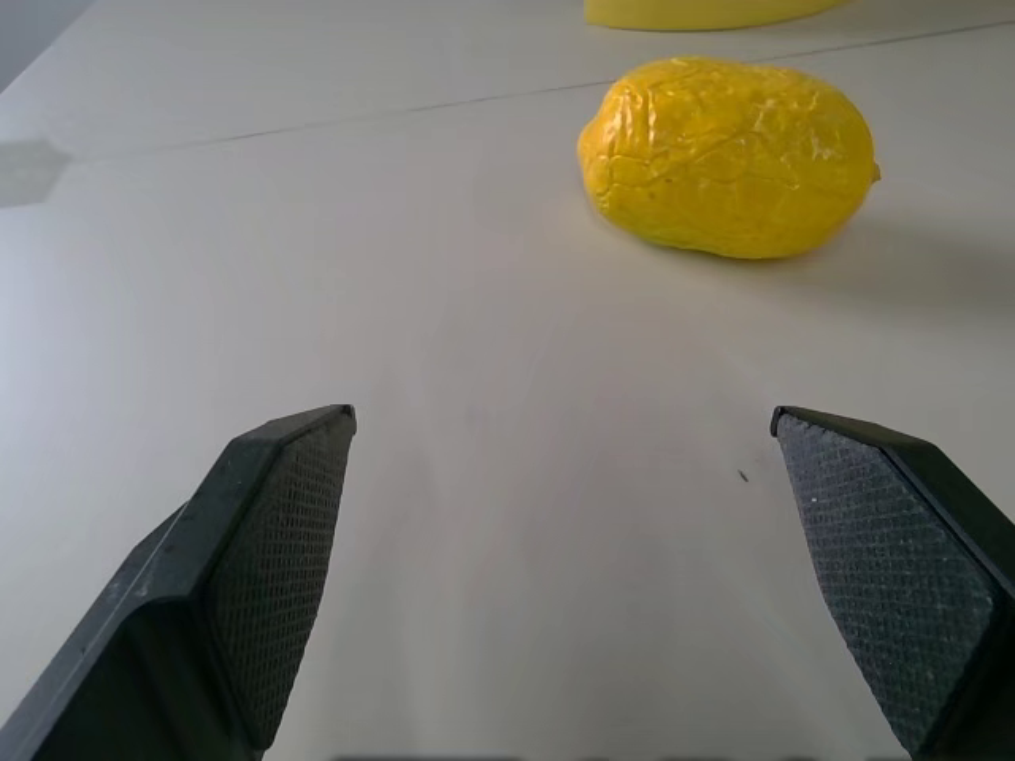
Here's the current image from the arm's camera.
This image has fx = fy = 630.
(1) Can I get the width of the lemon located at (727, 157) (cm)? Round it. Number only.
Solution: 5
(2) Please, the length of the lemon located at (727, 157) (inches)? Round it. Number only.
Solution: 3
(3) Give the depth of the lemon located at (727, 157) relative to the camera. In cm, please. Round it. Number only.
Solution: 16
